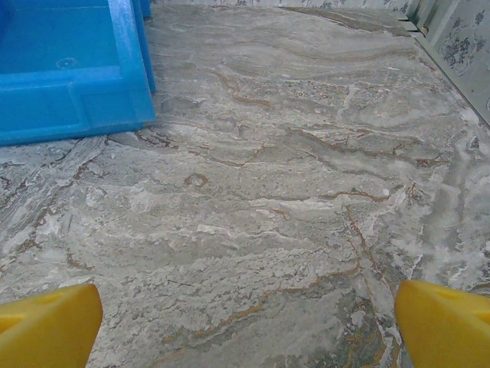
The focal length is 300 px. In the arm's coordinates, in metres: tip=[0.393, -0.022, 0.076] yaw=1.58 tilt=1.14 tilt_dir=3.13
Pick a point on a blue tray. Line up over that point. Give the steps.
Blue tray: pixel (77, 77)
Where the gripper would land: (243, 342)
Offset right in the image ~ -0.091 m
Offset up in the image ~ 0.114 m
Image right, in the arm's axes = (cos(yaw), sin(yaw)) = (cos(1.58), sin(1.58)) = (-0.009, 1.000)
Image up, in the arm's axes = (-sin(yaw), cos(yaw)) = (-1.000, -0.009)
Move = offset right * image right + offset up * image up = -0.091 * (-0.009, 1.000) + 0.114 * (-1.000, -0.009) = (-0.113, -0.092) m
New position = tip + move = (0.393, -0.022) + (-0.113, -0.092) = (0.280, -0.114) m
Length of the move = sqrt((-0.113)**2 + (-0.092)**2) = 0.146 m
Lined up before the move (within 0.02 m)? 0.146 >= 0.02, so no
